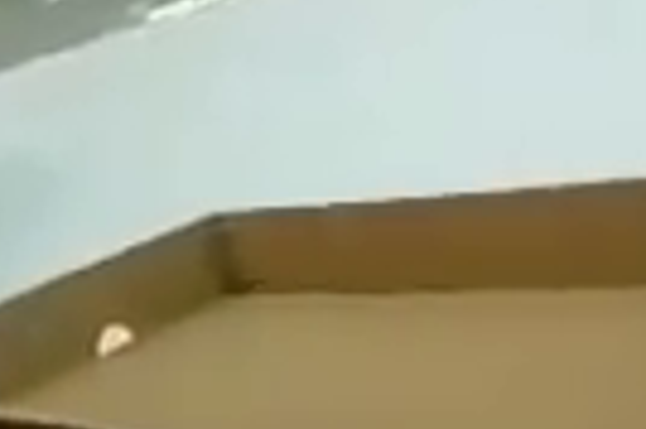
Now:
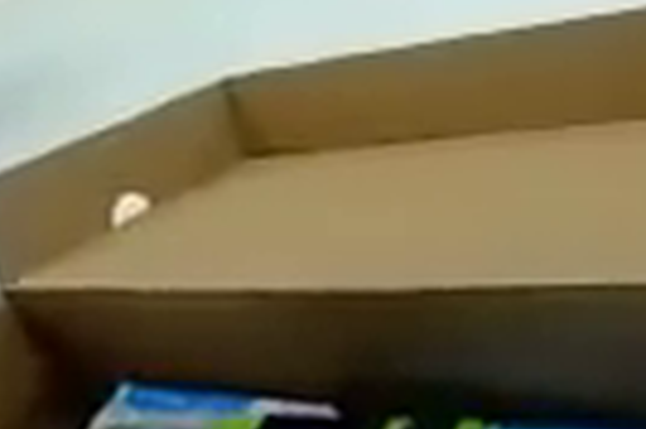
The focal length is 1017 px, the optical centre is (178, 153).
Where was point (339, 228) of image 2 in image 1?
[310, 383]
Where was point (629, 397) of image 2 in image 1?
out of view
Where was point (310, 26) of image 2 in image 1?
[298, 150]
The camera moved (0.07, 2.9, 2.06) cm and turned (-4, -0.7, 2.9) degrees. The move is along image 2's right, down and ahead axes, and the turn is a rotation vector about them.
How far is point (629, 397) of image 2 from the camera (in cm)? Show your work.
Match in image 1: out of view, so can't triangulate
Estimated depth ~ 21.8 cm
